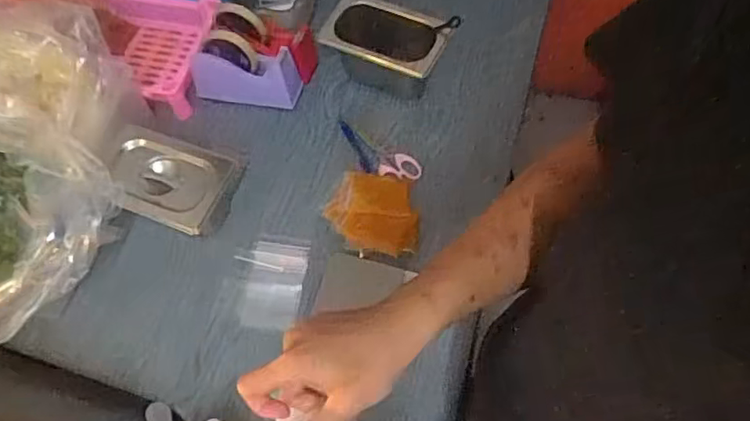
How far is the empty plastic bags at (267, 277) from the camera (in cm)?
80.7
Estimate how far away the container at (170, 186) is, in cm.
81.8
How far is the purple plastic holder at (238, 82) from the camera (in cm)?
91.5
